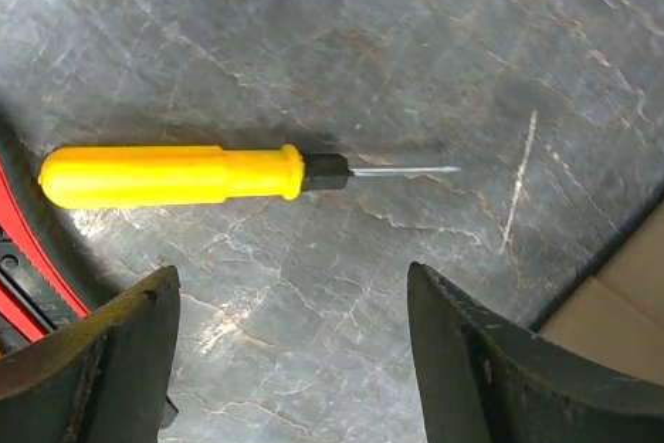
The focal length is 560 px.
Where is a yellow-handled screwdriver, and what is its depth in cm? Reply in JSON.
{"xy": [170, 173], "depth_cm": 17.2}
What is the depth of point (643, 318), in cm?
24.8
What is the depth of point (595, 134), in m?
0.245
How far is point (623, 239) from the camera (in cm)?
28.5
